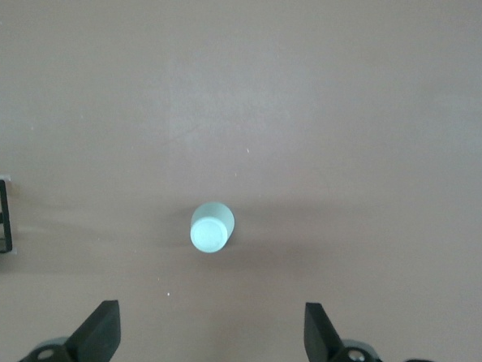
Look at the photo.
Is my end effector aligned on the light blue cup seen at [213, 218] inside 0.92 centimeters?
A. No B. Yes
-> A
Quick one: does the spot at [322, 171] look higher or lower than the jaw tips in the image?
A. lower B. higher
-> B
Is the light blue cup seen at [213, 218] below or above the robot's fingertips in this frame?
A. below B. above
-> B
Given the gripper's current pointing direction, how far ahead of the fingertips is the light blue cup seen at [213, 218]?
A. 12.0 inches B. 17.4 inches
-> A
